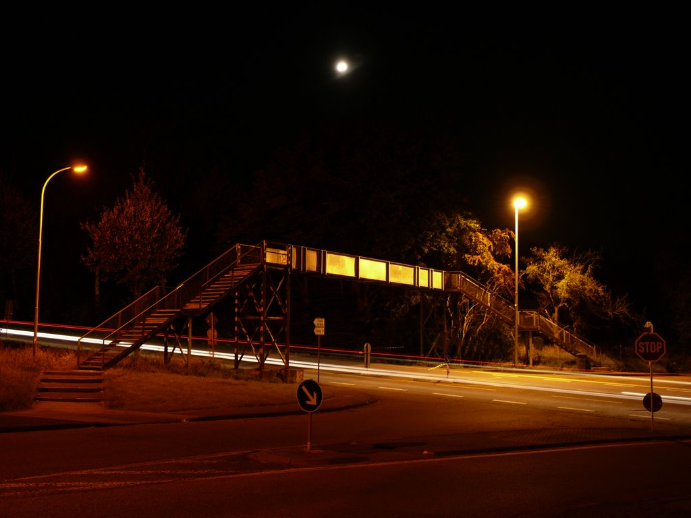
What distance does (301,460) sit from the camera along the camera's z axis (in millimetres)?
11844

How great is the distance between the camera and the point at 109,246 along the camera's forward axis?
142ft

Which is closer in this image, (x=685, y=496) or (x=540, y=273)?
(x=685, y=496)

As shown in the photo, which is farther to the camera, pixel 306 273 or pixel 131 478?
pixel 306 273

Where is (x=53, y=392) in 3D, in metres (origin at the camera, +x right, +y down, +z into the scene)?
(-8.91, 4.07, 21.89)

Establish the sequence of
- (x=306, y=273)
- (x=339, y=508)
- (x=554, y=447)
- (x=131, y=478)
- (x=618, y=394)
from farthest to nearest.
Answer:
(x=306, y=273) > (x=618, y=394) > (x=554, y=447) > (x=131, y=478) > (x=339, y=508)

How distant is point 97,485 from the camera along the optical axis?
962 cm

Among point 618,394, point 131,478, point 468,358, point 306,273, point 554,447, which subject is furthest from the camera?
point 468,358

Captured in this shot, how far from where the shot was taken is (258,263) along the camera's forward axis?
3008 centimetres

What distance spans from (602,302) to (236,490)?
153 feet

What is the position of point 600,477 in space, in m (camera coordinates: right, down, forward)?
(4.01, 3.43, 11.27)

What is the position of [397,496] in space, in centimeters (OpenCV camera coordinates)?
(69, 313, 943)

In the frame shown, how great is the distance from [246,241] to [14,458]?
1685 inches

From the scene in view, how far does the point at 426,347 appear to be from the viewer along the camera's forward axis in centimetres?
4994

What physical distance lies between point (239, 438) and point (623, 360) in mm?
39490

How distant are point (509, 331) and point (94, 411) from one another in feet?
111

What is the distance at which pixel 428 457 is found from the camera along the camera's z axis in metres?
12.8

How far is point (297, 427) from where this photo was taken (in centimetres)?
1698

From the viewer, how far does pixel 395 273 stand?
4025cm

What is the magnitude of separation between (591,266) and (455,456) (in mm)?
40180

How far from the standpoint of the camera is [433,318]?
168ft

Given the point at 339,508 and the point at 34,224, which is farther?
the point at 34,224

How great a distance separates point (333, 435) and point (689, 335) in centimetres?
4670
